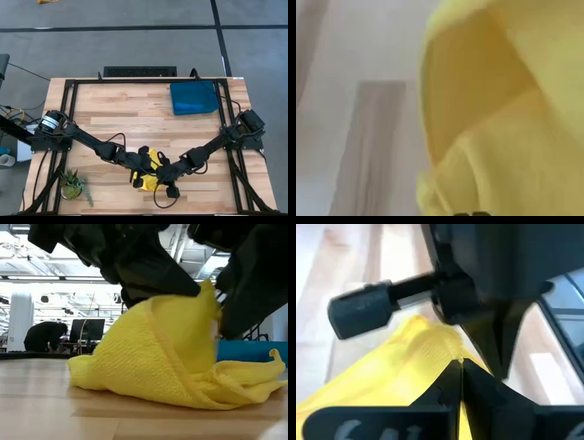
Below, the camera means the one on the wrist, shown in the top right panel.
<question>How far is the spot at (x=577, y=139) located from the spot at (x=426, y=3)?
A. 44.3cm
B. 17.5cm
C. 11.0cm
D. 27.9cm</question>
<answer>C</answer>
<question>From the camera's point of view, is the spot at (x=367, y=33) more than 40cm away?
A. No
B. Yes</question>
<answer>A</answer>
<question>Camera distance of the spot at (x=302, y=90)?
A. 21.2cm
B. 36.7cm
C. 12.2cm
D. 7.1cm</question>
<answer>A</answer>
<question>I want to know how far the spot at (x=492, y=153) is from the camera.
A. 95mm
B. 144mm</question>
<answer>B</answer>
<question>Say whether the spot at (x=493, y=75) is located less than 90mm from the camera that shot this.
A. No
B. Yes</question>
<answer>A</answer>
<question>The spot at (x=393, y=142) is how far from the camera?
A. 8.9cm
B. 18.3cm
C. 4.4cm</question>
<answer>B</answer>
